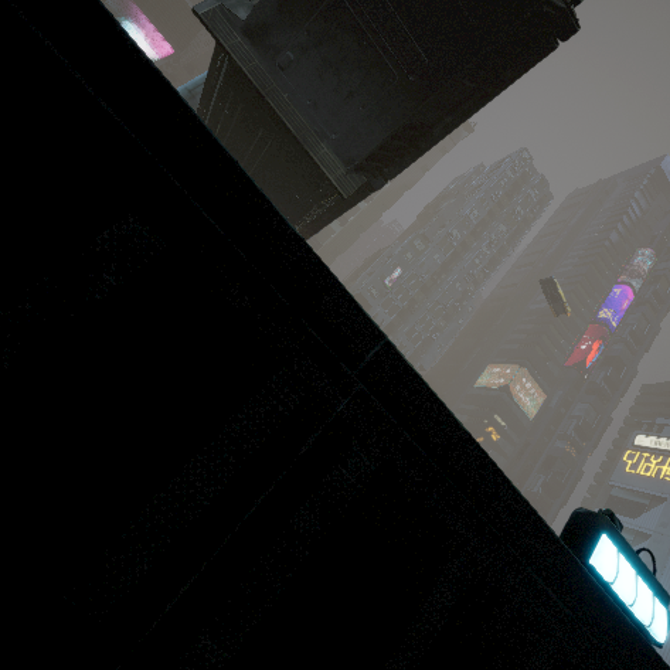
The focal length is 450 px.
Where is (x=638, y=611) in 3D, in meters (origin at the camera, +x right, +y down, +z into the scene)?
(2.29, 2.07, 3.24)

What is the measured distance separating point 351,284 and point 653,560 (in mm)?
74502

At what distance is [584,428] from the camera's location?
7513cm

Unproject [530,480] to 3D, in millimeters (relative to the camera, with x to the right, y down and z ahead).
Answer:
(32613, 24040, 72568)

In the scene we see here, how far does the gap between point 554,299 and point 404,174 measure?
1627 inches

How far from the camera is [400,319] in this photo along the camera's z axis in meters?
69.5

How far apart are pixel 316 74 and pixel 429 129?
10.2 ft

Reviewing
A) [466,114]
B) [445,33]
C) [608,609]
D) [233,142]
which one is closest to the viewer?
[608,609]

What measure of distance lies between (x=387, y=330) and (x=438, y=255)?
49.8ft

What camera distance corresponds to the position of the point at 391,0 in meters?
9.72

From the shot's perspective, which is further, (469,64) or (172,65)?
(172,65)

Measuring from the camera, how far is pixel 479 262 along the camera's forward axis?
74.9 metres

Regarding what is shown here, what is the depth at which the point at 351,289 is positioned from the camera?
7321 centimetres

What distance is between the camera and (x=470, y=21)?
9.41m

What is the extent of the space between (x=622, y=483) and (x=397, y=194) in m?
58.2

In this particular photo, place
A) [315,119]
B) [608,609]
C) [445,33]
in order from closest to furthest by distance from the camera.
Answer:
[608,609] → [445,33] → [315,119]

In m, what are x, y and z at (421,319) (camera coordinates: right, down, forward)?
(13.81, -2.47, 69.43)

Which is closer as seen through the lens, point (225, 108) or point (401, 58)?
point (401, 58)

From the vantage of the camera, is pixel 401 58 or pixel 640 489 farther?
pixel 640 489

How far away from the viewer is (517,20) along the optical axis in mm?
9089

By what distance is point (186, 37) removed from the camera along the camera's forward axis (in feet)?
176

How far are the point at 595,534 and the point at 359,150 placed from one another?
10.7 metres

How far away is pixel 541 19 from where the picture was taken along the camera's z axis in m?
9.10
